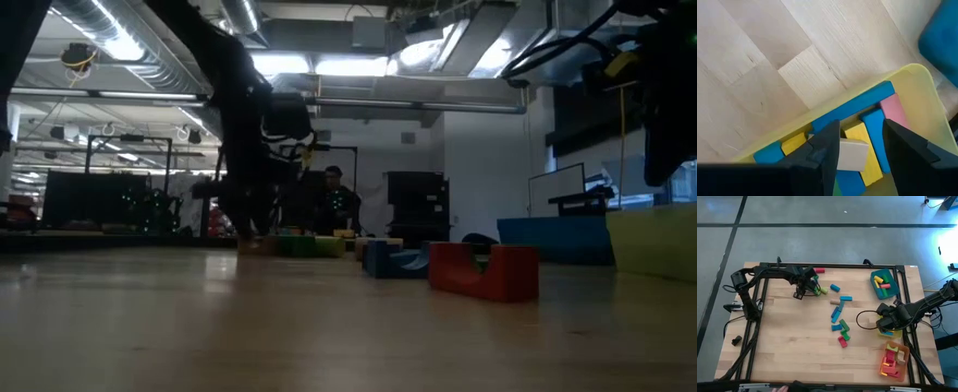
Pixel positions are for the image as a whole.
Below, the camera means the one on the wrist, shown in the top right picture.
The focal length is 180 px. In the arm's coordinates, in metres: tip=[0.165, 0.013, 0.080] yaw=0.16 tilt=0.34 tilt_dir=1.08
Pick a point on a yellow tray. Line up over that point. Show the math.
Yellow tray: at (911, 73)
Where the gripper would land: (843, 110)
Offset right in the image ≈ 0.058 m
Offset up in the image ≈ 0.035 m
Image right, in the arm's axes = (cos(yaw), sin(yaw)) = (cos(0.16), sin(0.16)) = (0.987, 0.159)
Image up, in the arm's axes = (-sin(yaw), cos(yaw)) = (-0.159, 0.987)
Move = offset right × image right + offset up × image up = 0.058 × (0.987, 0.159) + 0.035 × (-0.159, 0.987) = (0.052, 0.044) m
Goal = tip + move = (0.165, 0.013) + (0.052, 0.044) = (0.217, 0.057) m
Length of the move = √(0.052² + 0.044²) = 0.068 m
Already lined up (within 0.02 m)? 0.068 ≥ 0.02, so no
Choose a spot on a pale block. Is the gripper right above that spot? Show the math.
Pale block: at (852, 155)
Where the gripper would land: (843, 110)
Offset right in the image ≈ 0.011 m
Offset up in the image ≈ -0.047 m
Image right, in the arm's axes = (cos(yaw), sin(yaw)) = (cos(0.16), sin(0.16)) = (0.987, 0.159)
Image up, in the arm's axes = (-sin(yaw), cos(yaw)) = (-0.159, 0.987)
Move = offset right × image right + offset up × image up = 0.011 × (0.987, 0.159) + (-0.047) × (-0.159, 0.987) = (0.018, -0.045) m
Goal = tip + move = (0.165, 0.013) + (0.018, -0.045) = (0.183, -0.032) m
Length of the move = √(0.018² + (-0.045)²) = 0.048 m
Lined up (within 0.02 m)? 0.048 ≥ 0.02, so no
